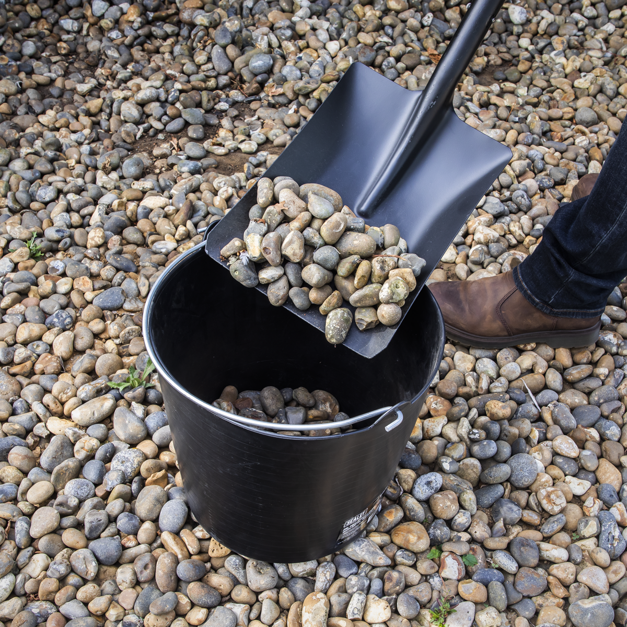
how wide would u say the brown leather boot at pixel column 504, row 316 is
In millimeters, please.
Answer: Width-wise, the brown leather boot at pixel column 504, row 316 comes in at 112 mm.
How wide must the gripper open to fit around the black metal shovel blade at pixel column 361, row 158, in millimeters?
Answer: The physical width of the black metal shovel blade at pixel column 361, row 158 comes out to 278 mm.
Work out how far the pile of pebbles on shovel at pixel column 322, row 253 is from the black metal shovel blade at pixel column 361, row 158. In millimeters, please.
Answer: Between the pile of pebbles on shovel at pixel column 322, row 253 and the black metal shovel blade at pixel column 361, row 158, the distance is 202 mm.
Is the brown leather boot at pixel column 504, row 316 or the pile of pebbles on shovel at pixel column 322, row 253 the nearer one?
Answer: The nearer to the camera, of the brown leather boot at pixel column 504, row 316 and the pile of pebbles on shovel at pixel column 322, row 253, is the pile of pebbles on shovel.
